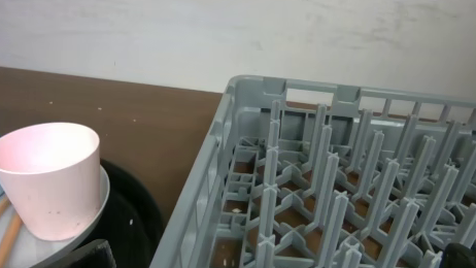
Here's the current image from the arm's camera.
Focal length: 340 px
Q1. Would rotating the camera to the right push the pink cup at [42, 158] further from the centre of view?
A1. yes

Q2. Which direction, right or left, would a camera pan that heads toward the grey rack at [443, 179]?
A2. right

